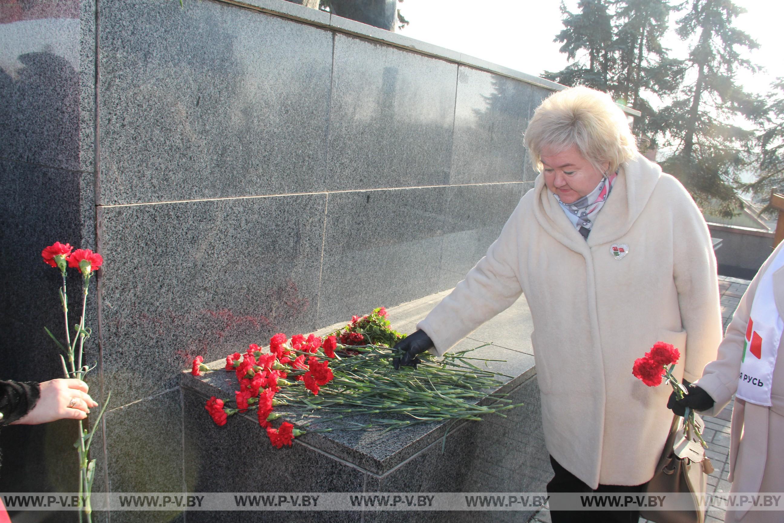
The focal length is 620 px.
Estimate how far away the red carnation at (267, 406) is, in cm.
248.4
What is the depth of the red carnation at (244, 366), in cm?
271.3
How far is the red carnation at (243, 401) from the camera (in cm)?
259.4
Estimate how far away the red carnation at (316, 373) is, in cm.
256.4
